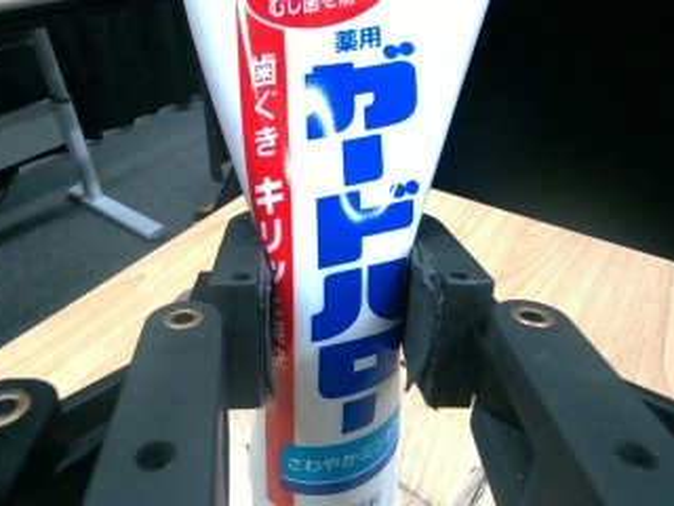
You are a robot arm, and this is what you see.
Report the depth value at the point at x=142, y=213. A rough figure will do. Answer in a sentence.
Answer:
The point at x=142, y=213 sits about 151 cm away.
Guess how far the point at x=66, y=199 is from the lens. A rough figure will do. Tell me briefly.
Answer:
About 155 cm from the camera.
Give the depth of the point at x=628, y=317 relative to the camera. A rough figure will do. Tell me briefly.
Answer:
33 cm or so.
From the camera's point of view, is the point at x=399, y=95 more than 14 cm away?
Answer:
nope
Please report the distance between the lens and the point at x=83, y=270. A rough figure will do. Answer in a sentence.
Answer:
It's 126 cm away.
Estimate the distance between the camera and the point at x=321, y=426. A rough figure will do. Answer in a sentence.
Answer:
Its depth is about 10 cm.
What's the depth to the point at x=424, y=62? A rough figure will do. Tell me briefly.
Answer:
Depth: 8 cm.
